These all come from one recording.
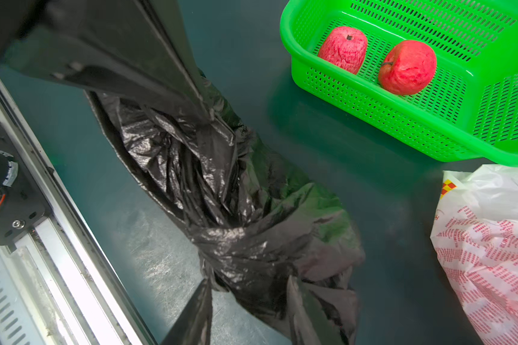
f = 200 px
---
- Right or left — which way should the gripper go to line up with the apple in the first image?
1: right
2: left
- 1
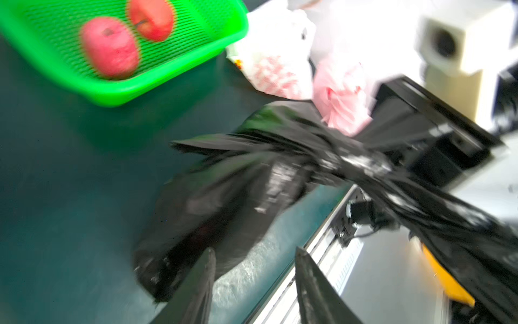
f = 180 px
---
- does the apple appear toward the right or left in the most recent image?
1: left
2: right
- 1
